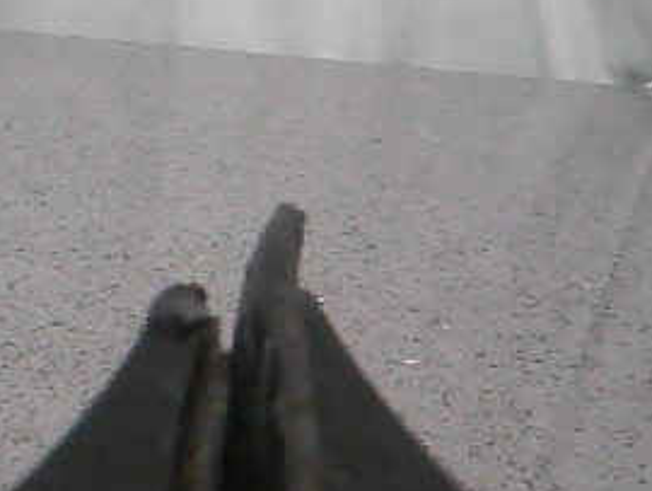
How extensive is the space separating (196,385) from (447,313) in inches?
13.19

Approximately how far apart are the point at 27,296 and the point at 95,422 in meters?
0.321

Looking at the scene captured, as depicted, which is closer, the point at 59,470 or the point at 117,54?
the point at 59,470

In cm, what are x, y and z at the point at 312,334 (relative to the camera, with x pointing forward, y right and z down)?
(10.8, -0.1, 0.8)

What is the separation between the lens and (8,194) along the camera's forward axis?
1.612ft

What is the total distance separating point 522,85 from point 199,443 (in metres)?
0.714

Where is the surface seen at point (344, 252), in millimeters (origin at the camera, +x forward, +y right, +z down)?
(474, 7, 3)

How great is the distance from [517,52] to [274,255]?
2.288 ft

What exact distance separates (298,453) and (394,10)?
0.723 metres

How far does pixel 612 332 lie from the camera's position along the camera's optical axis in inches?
17.07

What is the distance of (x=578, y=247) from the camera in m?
0.511

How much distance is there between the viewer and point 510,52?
80.5cm

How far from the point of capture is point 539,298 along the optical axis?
0.456 meters

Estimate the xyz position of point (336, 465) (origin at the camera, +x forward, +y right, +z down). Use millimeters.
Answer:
(85, 1, 15)

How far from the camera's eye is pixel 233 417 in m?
0.112

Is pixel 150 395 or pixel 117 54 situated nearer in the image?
pixel 150 395

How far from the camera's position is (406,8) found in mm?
787

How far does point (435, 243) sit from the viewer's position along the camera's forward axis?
1.633 feet

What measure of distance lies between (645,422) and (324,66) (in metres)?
0.444

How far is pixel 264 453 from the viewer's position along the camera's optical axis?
9.7 centimetres
